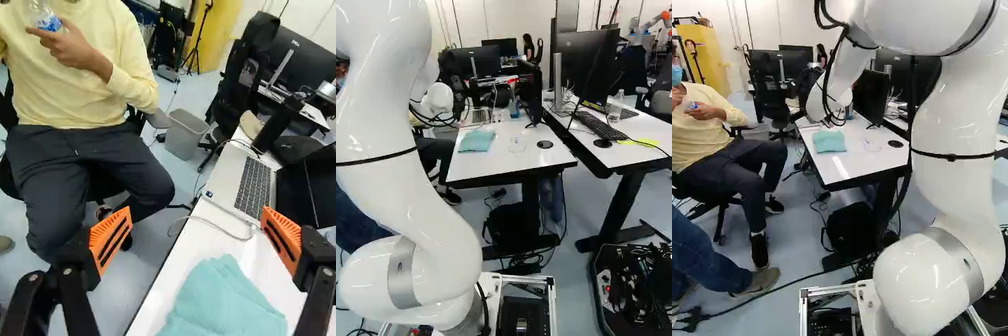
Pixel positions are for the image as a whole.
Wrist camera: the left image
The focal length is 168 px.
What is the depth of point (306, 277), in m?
0.11
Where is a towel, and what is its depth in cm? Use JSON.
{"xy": [222, 301], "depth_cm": 28.6}
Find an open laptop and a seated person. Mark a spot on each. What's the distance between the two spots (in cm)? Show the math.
Open laptop: at (256, 185), depth ≈ 54.2 cm
Seated person: at (78, 77), depth ≈ 50.5 cm
Difference across the image ≈ 64.6 cm
Depth difference = 54.2 - 50.5 = 3.7 cm
Straight-line distance = √(difference across the image² + depth difference²) = √(64.6² + 3.7²) = 64.7 cm
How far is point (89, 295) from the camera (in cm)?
81.4
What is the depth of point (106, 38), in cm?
49.9
